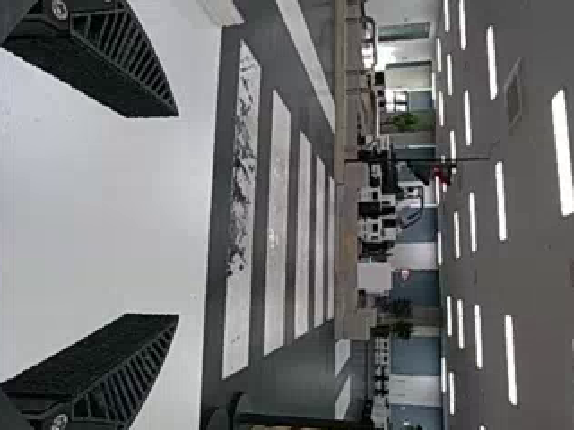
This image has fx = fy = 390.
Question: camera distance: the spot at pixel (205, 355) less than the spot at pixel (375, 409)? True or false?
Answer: true

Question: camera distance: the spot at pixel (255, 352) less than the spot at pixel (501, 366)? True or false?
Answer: true

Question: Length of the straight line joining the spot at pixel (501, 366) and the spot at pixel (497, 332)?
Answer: 54 cm

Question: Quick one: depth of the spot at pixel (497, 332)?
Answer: 628 cm

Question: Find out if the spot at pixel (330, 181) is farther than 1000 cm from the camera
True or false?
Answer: false

